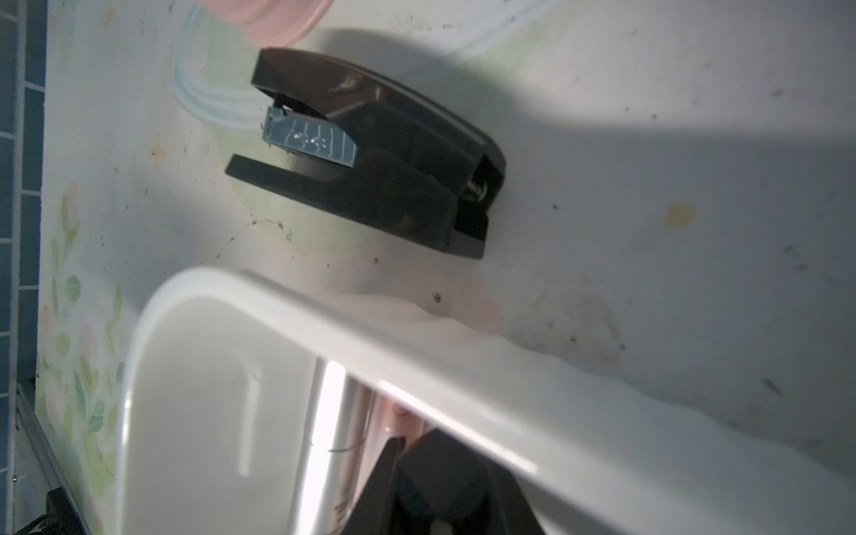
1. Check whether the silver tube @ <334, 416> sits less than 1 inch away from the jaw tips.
Nope.
